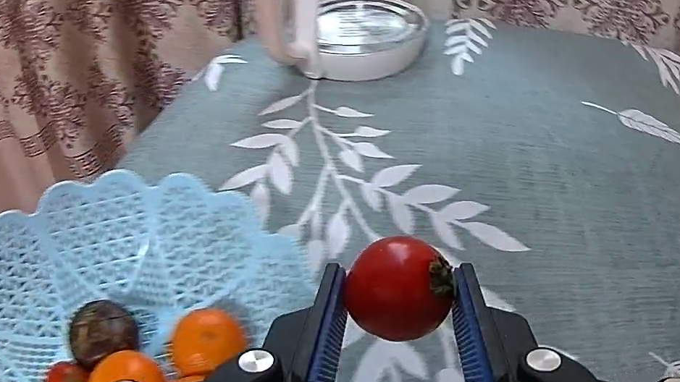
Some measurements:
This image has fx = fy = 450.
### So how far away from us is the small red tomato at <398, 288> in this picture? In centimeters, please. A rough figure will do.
Close to 11 centimeters.

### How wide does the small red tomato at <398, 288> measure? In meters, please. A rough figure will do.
It measures about 0.03 meters.

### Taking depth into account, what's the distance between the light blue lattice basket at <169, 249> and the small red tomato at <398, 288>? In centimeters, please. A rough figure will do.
About 18 centimeters.

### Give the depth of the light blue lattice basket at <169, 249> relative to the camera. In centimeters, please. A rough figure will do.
The light blue lattice basket at <169, 249> sits about 23 centimeters away.

